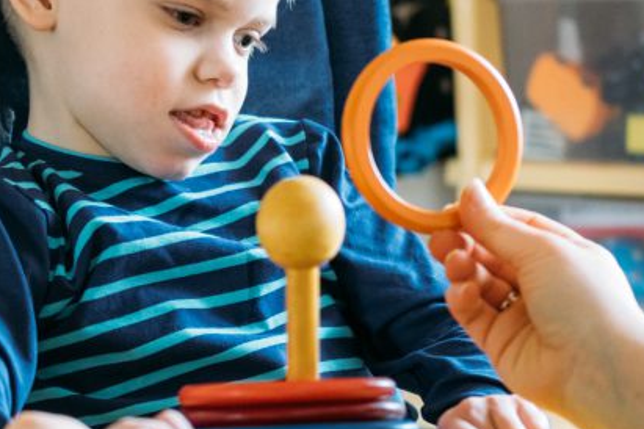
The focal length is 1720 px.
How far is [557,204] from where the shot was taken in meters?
2.58

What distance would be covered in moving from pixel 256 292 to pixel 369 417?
34 cm

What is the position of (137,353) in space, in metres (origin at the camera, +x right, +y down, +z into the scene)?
(-0.12, 0.09, 1.14)

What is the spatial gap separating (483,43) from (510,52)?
0.05 m

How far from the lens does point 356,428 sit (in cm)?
86

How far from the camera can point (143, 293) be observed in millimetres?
1157

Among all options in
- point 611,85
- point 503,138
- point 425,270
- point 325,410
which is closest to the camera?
point 325,410

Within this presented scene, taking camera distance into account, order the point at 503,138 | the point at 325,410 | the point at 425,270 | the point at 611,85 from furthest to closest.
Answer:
the point at 611,85 > the point at 425,270 > the point at 503,138 > the point at 325,410

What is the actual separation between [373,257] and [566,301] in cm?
39

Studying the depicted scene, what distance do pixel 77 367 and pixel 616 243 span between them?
1.53m

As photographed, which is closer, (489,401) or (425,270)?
(489,401)

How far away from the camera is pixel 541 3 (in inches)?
101

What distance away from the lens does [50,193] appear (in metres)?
1.17

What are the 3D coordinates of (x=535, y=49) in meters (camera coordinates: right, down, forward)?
(0.31, -0.24, 2.58)

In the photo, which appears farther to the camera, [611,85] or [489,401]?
[611,85]

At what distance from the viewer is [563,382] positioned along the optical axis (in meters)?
0.92

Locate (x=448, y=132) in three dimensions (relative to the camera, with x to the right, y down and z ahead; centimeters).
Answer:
(19, -12, 262)

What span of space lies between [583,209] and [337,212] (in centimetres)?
173

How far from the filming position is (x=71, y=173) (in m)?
1.20

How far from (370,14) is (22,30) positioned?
0.31 metres

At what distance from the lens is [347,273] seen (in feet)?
4.23

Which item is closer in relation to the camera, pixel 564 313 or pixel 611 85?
pixel 564 313

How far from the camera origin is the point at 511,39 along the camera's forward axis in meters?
2.60
